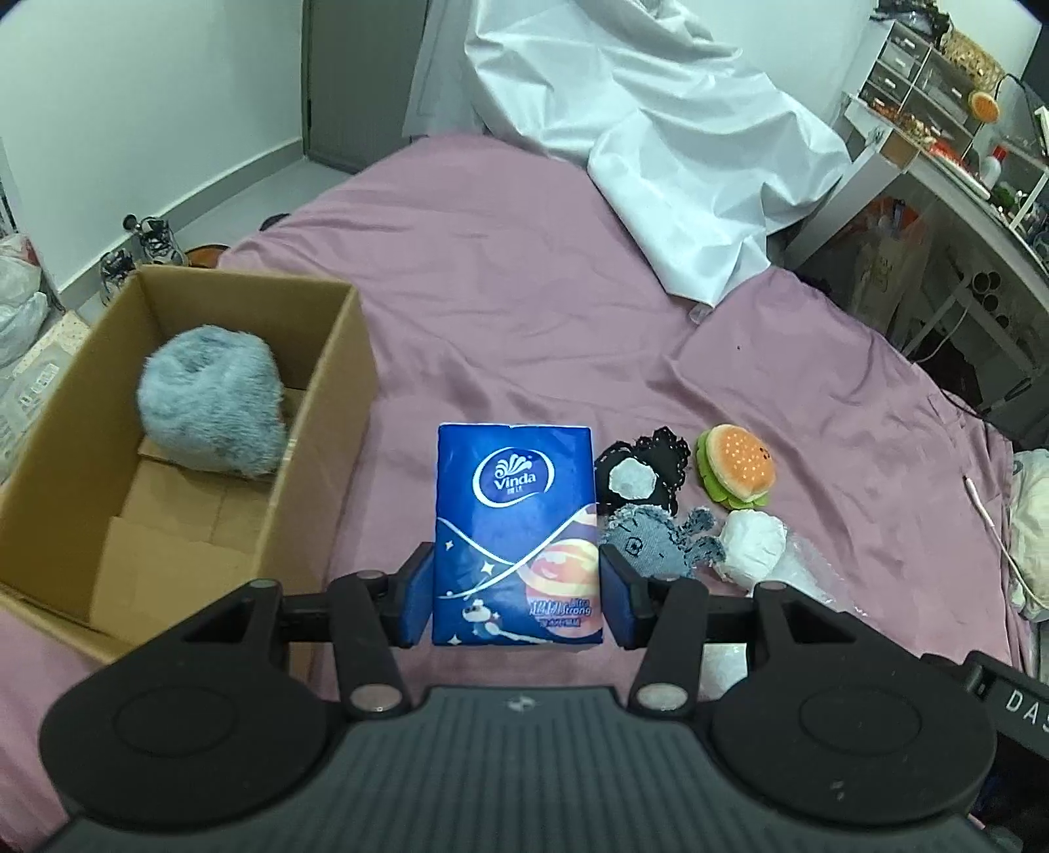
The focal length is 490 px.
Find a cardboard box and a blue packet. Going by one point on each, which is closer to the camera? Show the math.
Cardboard box: at (118, 543), depth ≈ 20.4 cm
Blue packet: at (515, 552), depth ≈ 13.5 cm
Compare the depths: 13.5 < 20.4
Answer: blue packet
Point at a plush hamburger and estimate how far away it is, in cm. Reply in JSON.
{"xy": [733, 463], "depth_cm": 27.7}
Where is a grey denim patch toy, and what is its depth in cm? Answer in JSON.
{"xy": [657, 546], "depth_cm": 23.9}
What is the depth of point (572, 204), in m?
0.45
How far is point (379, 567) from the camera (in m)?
0.24
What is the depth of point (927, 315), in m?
0.64
